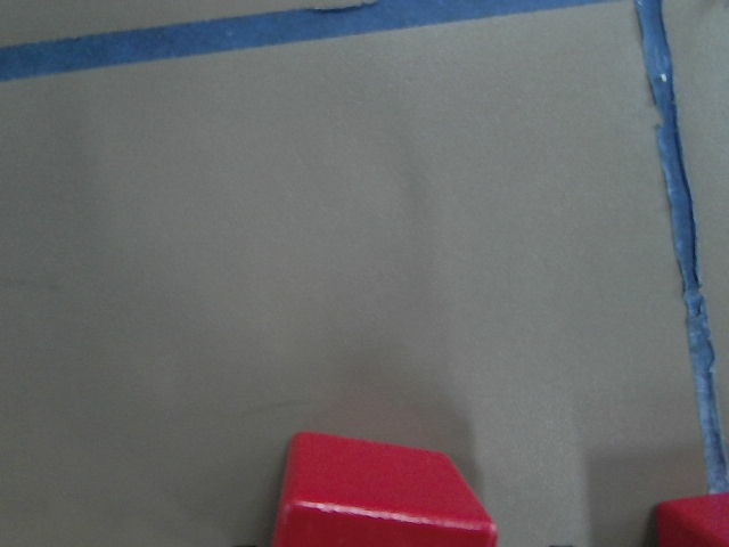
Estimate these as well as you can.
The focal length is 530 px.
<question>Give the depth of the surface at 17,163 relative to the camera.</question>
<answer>158 mm.</answer>
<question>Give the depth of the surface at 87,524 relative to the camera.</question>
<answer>161 mm.</answer>
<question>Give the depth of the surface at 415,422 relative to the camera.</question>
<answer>170 mm.</answer>
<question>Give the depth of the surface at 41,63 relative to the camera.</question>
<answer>159 mm.</answer>
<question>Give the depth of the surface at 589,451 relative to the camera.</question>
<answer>176 mm.</answer>
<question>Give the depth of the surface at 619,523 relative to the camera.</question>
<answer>177 mm.</answer>
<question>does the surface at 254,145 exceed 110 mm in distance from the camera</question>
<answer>Yes.</answer>
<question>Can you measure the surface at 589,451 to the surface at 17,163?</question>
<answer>202 mm.</answer>
